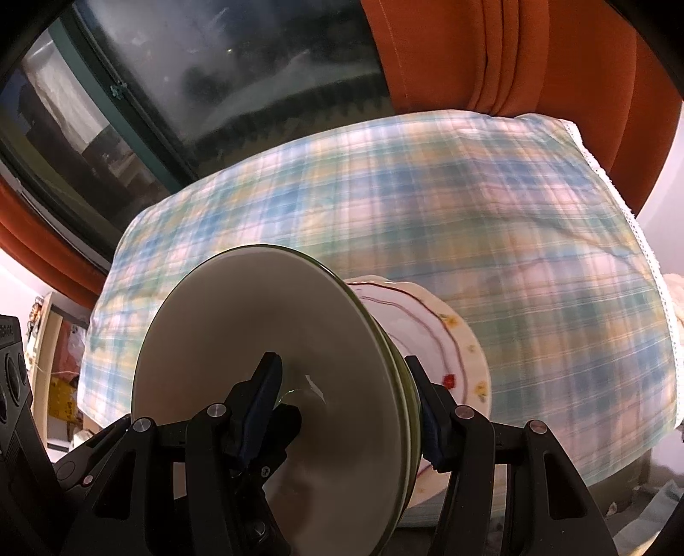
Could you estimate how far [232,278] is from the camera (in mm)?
98

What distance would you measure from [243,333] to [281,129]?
0.69 meters

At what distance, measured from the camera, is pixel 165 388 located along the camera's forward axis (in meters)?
0.10

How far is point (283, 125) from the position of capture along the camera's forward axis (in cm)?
59.4

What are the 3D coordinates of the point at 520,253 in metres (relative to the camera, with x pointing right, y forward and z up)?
(0.202, 0.243, 0.044)

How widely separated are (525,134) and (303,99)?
515mm

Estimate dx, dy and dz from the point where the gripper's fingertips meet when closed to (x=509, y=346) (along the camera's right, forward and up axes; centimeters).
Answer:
(16.1, 8.1, -1.5)

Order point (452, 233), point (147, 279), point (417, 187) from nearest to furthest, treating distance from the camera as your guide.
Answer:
1. point (452, 233)
2. point (417, 187)
3. point (147, 279)

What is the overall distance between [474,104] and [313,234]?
0.39 meters

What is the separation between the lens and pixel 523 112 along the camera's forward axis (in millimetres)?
326

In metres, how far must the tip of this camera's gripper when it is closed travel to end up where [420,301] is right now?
0.11

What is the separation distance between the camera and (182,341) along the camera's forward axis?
10.8cm

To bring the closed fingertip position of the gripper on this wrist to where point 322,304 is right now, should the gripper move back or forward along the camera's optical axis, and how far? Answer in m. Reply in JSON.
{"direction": "back", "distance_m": 0.042}

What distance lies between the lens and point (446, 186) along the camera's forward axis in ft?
1.04

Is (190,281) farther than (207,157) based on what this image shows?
No

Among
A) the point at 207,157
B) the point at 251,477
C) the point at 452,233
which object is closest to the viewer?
the point at 251,477

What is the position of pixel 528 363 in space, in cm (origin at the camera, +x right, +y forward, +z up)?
(17.9, 19.7, -6.7)

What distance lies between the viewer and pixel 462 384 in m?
0.17

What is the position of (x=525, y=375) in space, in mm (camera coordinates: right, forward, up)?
(173, 193, -77)

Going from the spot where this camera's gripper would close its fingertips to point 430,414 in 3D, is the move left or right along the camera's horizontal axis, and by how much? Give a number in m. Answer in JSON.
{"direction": "right", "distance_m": 0.028}

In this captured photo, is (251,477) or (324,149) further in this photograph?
(324,149)

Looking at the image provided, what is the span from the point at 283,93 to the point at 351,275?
21.43 inches

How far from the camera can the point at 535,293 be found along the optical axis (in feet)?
0.73

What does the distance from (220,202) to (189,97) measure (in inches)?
15.13

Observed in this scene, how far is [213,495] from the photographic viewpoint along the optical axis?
0.138 ft

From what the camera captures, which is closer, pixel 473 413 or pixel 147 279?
pixel 473 413

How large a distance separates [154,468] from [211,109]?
778 millimetres
